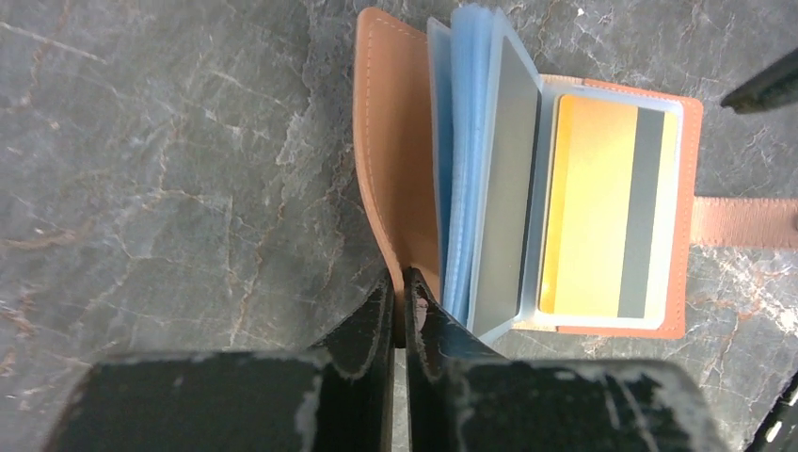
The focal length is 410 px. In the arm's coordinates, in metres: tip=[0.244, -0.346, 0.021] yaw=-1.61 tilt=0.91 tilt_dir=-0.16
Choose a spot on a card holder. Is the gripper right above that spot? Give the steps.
Card holder: pixel (406, 137)
Spot straight below the gripper: (396, 275)
Gap right in the image ≈ 0.000 m
Gap up in the image ≈ 0.048 m
Image right, in the arm's axes = (cos(yaw), sin(yaw)) = (cos(-1.61), sin(-1.61)) = (-0.039, -0.999)
Image up, in the arm's axes = (-sin(yaw), cos(yaw)) = (0.999, -0.039)
Move = gap right × image right + gap up × image up = 0.000 × (-0.039, -0.999) + 0.048 × (0.999, -0.039) = (0.048, -0.002) m
New position = tip + move = (0.244, -0.346) + (0.048, -0.002) = (0.292, -0.348) m
Length of the move = √(0.048² + (-0.002)²) = 0.048 m
Lined up (within 0.02 m)? 0.048 ≥ 0.02, so no
